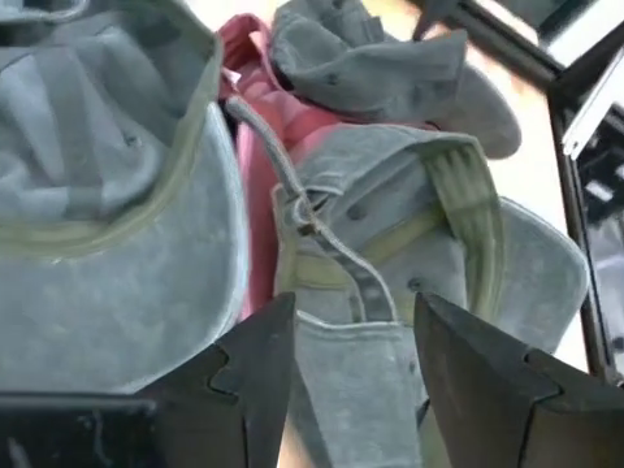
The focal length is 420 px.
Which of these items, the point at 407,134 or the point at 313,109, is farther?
the point at 313,109

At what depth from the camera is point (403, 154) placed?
0.791 ft

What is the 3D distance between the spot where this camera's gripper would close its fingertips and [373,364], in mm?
82

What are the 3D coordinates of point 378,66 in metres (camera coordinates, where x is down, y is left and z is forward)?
(-0.111, -0.044, 0.281)

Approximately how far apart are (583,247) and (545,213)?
0.162ft

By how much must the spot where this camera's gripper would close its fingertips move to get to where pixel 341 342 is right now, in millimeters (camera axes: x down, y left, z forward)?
(28, -5, 77)

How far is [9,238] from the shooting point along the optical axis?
7.70 inches

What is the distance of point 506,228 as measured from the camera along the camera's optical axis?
262 mm

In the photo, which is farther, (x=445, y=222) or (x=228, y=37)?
(x=228, y=37)

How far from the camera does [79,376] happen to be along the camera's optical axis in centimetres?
17.7

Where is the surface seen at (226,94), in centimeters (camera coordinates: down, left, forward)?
(-8.2, 5.0, 24.7)

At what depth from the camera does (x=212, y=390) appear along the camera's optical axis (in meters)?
0.063

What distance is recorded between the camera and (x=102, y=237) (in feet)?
0.701

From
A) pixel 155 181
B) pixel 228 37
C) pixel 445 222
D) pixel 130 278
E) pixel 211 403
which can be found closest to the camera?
pixel 211 403

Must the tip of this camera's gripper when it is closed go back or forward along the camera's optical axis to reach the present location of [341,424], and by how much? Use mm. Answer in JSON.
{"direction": "forward", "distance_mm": 63}

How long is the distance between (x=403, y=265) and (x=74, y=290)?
0.630 ft

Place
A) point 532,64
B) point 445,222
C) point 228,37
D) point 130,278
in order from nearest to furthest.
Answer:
1. point 130,278
2. point 445,222
3. point 228,37
4. point 532,64

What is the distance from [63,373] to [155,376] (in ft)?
0.124

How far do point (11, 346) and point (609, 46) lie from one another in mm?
673

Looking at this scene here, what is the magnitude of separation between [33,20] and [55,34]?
1.1 cm

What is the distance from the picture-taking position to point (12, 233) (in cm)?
19.9

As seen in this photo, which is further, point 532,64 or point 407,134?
point 532,64

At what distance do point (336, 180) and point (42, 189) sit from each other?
15.0 centimetres

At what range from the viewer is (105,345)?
18.6cm

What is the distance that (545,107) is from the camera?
585mm

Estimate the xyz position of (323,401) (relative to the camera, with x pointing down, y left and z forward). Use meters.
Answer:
(0.071, -0.005, 0.178)

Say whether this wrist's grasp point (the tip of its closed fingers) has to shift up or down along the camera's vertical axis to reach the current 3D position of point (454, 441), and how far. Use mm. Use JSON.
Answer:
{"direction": "down", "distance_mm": 20}
